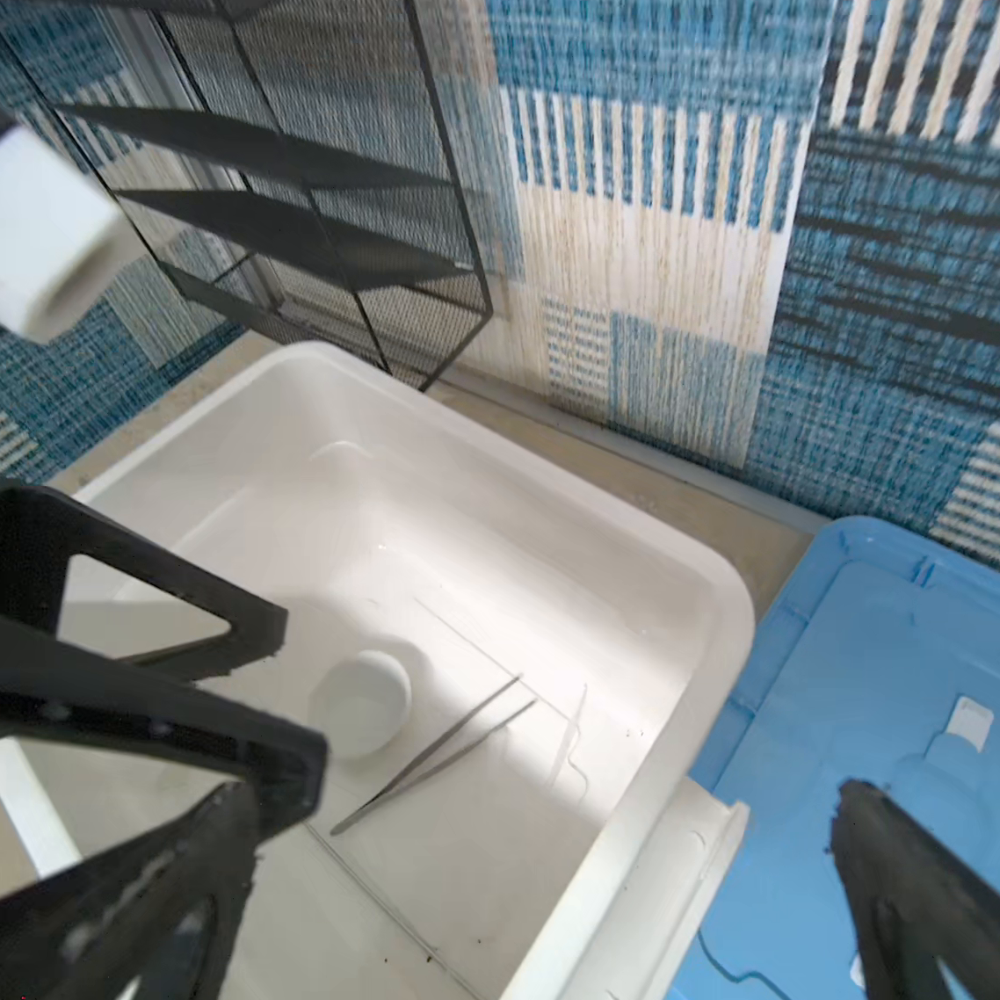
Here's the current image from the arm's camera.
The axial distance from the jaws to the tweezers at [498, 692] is 9.3 inches.
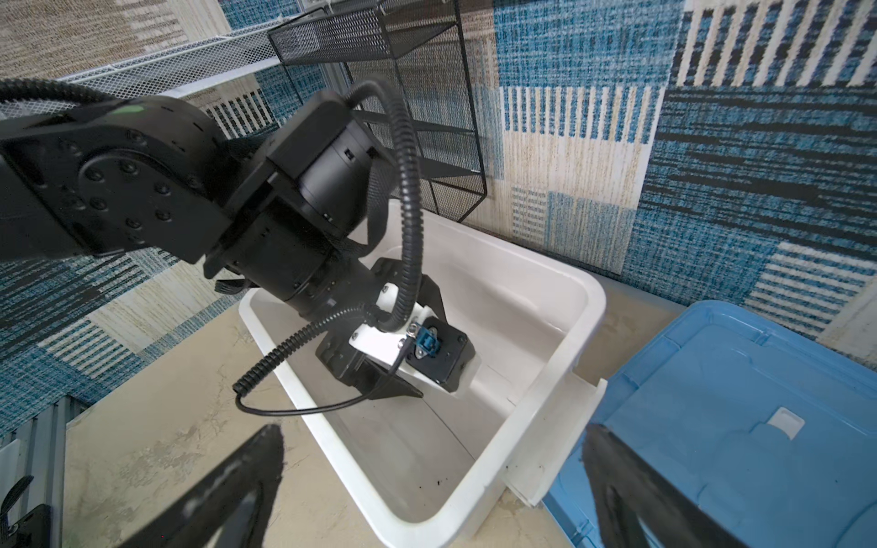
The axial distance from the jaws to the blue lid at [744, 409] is 6.2 inches.
